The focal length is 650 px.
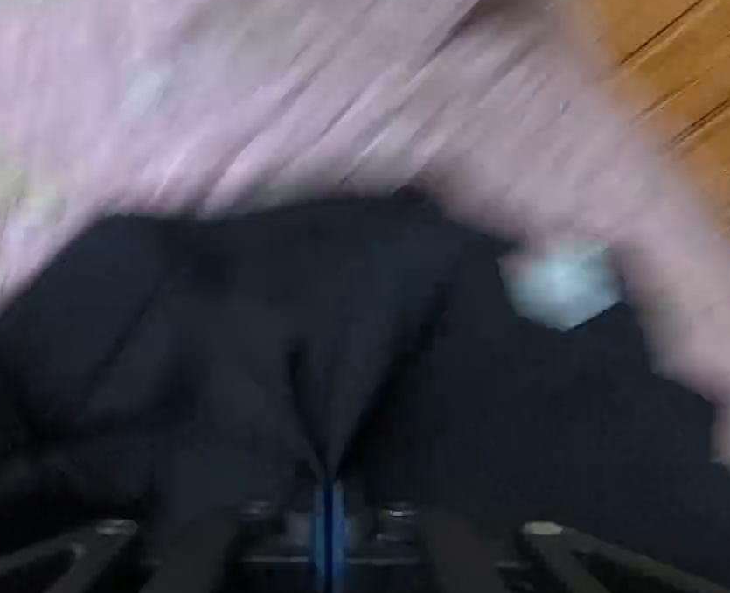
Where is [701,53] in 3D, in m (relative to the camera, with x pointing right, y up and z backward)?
(0.329, 0.237, -0.536)

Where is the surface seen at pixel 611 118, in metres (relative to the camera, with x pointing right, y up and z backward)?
(0.245, 0.177, -0.591)

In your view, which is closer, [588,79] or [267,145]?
[267,145]

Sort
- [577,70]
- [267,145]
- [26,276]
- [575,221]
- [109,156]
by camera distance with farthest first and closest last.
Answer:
[577,70] > [575,221] > [267,145] > [109,156] > [26,276]

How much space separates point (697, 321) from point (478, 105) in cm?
30.1

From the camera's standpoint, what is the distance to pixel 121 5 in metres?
0.283

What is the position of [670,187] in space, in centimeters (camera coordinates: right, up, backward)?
(31.5, 11.4, -60.7)

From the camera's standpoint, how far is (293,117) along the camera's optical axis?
12.79 inches

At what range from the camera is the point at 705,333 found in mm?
567

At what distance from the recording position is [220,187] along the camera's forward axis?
270mm

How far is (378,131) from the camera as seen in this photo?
367 mm

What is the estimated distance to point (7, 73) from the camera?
0.224m

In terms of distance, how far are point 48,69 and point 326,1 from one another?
0.729 feet

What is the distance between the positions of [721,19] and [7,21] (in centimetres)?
58.6

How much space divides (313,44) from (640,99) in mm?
384

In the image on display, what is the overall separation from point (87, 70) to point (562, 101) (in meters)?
0.460

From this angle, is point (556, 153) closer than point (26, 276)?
No

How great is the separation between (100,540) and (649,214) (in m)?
0.621

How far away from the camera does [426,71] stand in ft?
1.453

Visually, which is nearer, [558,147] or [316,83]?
[316,83]

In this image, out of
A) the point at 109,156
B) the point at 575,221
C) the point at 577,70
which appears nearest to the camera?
the point at 109,156

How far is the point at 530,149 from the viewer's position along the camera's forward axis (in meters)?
0.490

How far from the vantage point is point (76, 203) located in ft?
0.725
